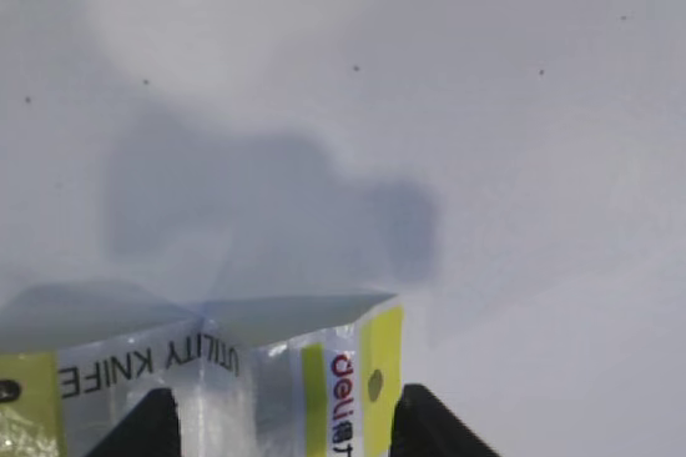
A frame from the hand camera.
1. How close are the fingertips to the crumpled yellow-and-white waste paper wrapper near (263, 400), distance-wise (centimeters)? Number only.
0.4
